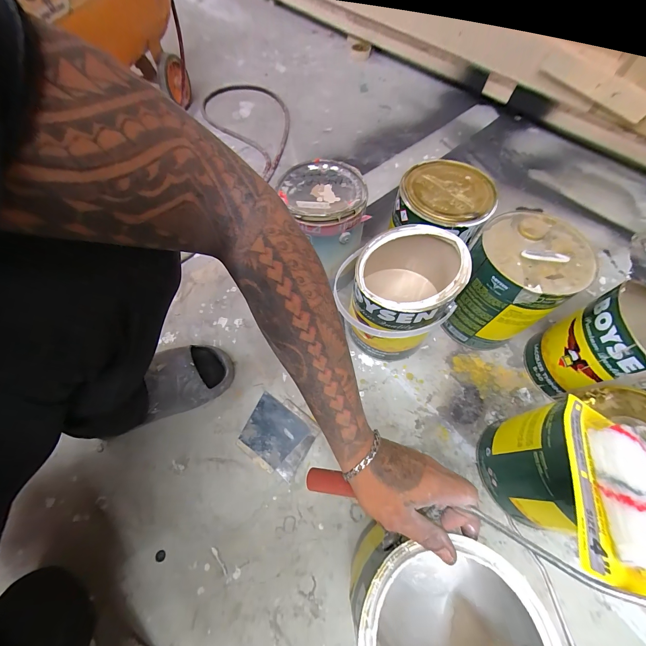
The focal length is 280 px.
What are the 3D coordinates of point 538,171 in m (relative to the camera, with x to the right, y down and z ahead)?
(0.619, -0.437, 0.810)

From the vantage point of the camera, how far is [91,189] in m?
0.13

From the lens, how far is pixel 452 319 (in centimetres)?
55.2

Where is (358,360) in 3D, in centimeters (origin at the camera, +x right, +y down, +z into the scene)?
(7.1, 7.5, 56.5)

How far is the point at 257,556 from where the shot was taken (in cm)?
42.3

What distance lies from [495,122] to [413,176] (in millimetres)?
673

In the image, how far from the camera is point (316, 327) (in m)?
0.23

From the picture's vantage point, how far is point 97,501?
45.2 centimetres

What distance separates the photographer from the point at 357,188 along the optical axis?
501mm

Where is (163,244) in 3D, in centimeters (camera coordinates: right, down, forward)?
(-9.5, -4.7, 16.9)

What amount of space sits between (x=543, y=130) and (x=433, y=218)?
0.78 meters

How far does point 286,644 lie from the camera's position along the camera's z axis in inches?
14.91

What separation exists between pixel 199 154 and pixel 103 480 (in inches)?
21.70

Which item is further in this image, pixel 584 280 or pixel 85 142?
pixel 584 280

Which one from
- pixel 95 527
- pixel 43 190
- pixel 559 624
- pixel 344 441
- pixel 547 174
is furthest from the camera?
pixel 547 174

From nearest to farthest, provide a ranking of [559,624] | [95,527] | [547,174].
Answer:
[559,624], [95,527], [547,174]

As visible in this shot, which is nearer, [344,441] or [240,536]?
[344,441]

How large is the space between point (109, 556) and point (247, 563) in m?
0.21

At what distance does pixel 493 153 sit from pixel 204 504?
1.21 m

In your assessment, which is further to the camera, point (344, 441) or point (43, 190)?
point (344, 441)

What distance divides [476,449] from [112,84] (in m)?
0.61

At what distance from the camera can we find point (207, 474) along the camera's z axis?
18.58 inches

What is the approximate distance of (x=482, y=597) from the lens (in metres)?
0.36
